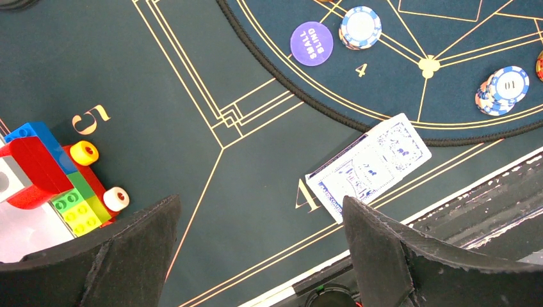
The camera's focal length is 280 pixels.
Operator: gap between jaw tips and the blue-and-white striped chip at pixel (510, 80) (cm)? Return JSON.
Robot: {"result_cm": 31.5}
Operator: Does the hand's line of travel pass the purple button disc at a distance of 2 cm or less? Return JSON.
Robot: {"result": false}
Operator: Report the depth value at the purple button disc. Give it in cm. Return JSON.
Robot: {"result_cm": 30.3}
